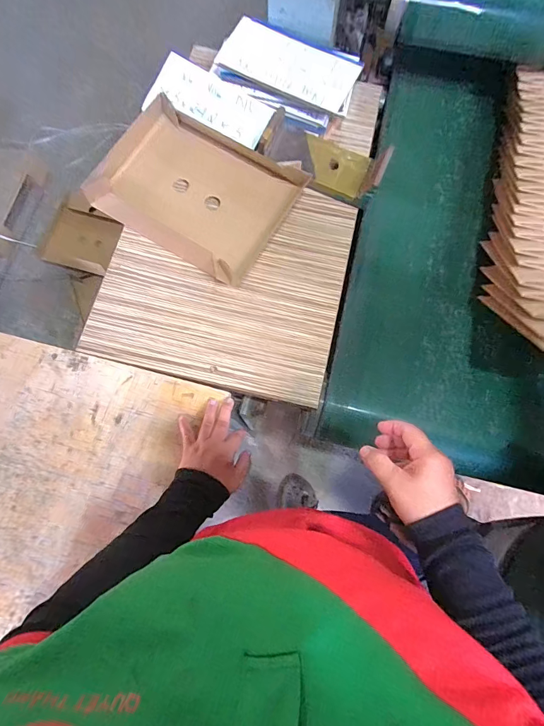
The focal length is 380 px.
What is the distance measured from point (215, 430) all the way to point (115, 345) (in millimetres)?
235

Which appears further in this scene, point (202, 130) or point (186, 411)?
point (202, 130)

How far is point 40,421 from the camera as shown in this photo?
609 millimetres

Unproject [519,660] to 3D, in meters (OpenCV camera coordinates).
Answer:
(0.195, 0.234, 0.302)

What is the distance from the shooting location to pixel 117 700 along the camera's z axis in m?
0.19

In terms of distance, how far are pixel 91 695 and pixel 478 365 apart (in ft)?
2.35

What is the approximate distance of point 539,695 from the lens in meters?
0.28

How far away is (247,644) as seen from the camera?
20.8cm

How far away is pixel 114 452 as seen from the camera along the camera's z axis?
588 millimetres

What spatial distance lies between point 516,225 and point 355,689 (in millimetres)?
717

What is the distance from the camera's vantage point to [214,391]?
61.1 cm

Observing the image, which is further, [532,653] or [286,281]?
[286,281]

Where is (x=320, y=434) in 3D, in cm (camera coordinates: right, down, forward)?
(8.8, 13.1, 70.1)

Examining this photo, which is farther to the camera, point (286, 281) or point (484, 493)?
point (484, 493)

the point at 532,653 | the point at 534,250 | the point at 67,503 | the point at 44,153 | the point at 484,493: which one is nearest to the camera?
the point at 532,653

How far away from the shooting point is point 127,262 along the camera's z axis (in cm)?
68.7

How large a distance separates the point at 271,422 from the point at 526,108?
105.2 cm

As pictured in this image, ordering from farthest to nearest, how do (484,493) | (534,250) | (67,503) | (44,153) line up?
(44,153)
(484,493)
(534,250)
(67,503)

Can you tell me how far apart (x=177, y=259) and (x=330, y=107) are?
408 mm

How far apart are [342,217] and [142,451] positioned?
0.55 m

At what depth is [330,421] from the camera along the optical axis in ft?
2.27

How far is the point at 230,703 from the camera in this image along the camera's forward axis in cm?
18.0

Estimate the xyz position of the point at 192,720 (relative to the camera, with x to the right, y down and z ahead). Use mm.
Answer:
(-36, 164, 176)
